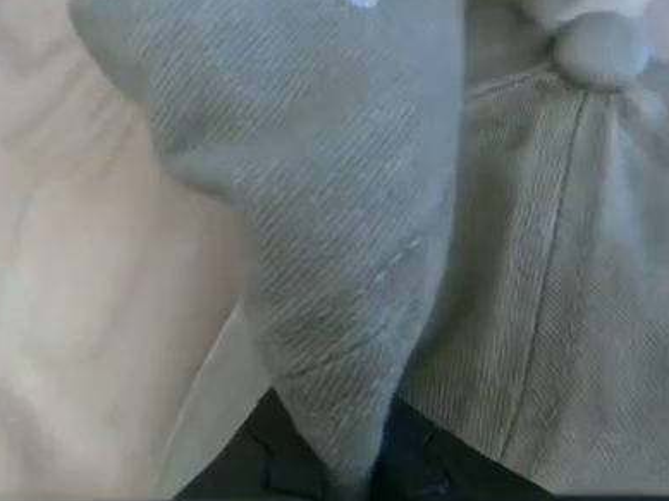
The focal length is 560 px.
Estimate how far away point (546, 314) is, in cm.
13.8
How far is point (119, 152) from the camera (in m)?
0.151
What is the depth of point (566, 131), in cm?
14.0
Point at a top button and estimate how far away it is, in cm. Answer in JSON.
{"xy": [602, 49], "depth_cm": 13.8}
